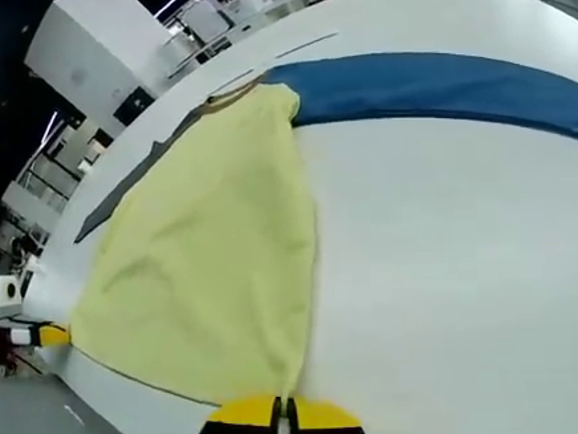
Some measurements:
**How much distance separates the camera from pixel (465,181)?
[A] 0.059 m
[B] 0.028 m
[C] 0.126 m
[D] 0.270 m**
C

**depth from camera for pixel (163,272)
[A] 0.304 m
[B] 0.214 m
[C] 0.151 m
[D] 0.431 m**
B

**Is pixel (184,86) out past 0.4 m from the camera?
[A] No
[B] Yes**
B

